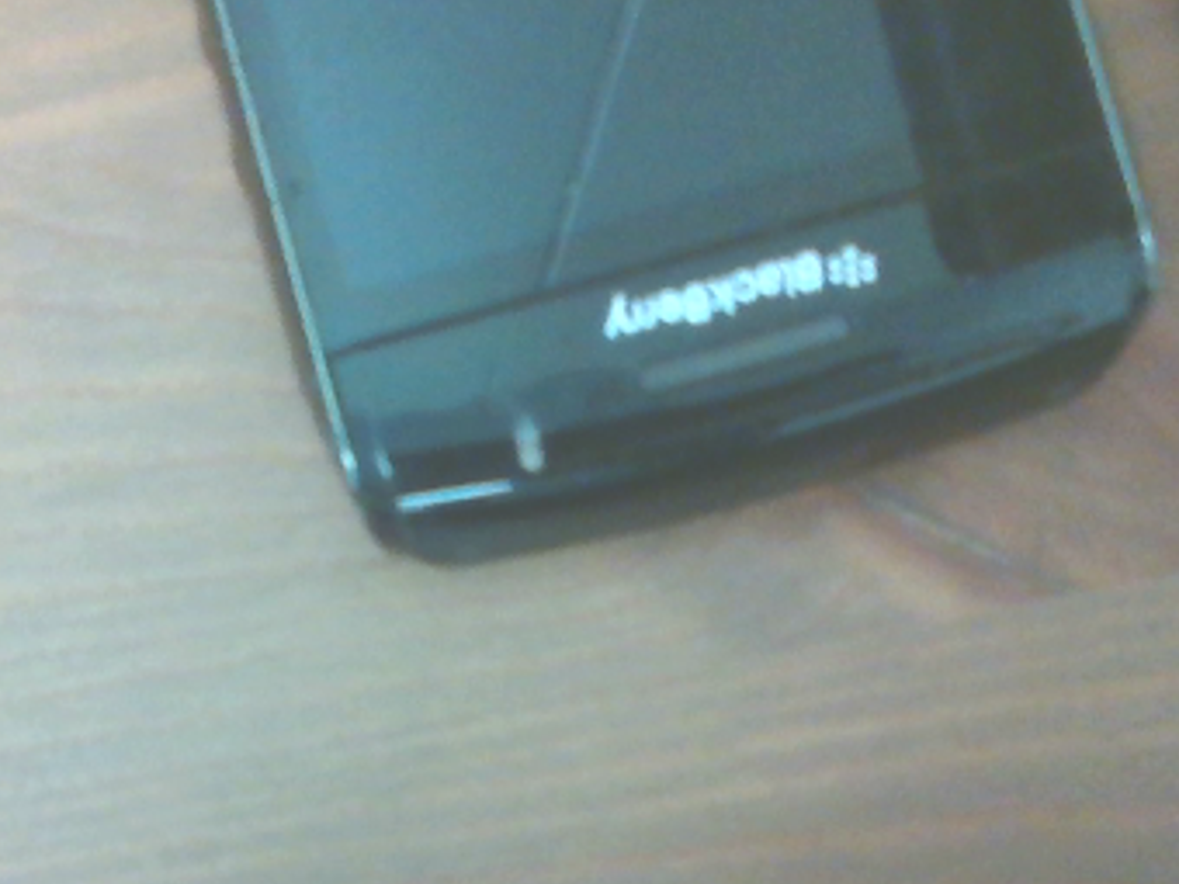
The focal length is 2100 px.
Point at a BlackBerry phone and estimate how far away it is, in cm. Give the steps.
Location: (670, 175)
Edge pixels: (270, 229), (1080, 7)
Size in pixels = sqrt((1080 - 270)^2 + (229 - 7)^2) = 840 px
True size: about 6.2 cm
Distance = focal length * true size / size in pixels = 2100 * 6.2 / 840 = 15.5 cm
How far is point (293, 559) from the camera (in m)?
0.18
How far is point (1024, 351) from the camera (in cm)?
15.8
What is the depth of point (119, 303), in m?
0.18
